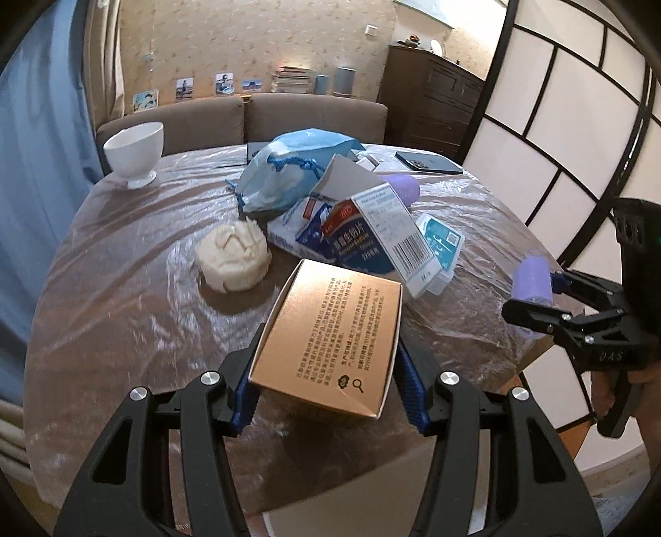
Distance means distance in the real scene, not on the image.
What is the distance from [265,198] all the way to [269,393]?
0.533ft

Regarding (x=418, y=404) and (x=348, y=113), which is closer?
(x=418, y=404)

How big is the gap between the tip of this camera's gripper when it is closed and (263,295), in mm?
66

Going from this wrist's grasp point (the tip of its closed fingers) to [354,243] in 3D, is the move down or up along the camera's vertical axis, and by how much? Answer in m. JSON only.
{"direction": "up", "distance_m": 0.051}

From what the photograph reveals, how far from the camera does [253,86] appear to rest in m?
1.260

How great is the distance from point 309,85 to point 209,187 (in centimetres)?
155.5

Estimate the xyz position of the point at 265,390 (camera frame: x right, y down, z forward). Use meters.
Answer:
(-0.020, 0.038, 0.071)

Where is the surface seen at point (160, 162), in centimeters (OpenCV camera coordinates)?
(-24.7, -15.7, 28.9)

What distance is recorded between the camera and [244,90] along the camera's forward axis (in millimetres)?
1249

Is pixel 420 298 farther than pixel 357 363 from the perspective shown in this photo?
Yes

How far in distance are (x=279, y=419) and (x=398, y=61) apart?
202.6cm

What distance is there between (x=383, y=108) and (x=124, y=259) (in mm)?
1729

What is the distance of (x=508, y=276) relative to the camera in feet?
0.775

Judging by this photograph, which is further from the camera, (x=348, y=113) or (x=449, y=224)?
(x=348, y=113)

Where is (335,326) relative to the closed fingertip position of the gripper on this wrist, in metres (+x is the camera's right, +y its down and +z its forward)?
(0.002, -0.016, -0.047)

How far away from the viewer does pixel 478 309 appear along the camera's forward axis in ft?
0.647

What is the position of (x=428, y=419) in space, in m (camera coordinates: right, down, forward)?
(0.029, 0.044, 0.060)

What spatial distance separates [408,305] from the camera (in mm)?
189

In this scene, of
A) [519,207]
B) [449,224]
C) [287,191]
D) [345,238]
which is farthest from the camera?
[519,207]

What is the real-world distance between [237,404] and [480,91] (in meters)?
2.289

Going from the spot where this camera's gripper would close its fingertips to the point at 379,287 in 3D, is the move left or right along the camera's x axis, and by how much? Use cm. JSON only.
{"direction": "right", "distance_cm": 2.0}

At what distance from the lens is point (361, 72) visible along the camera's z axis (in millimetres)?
1443

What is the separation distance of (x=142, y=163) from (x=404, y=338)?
31.0 cm

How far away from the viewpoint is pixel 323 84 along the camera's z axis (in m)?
1.375

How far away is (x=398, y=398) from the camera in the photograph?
138 mm

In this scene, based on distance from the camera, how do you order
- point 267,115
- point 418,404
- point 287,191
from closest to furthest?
point 418,404, point 287,191, point 267,115

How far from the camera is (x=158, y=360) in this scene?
0.412ft
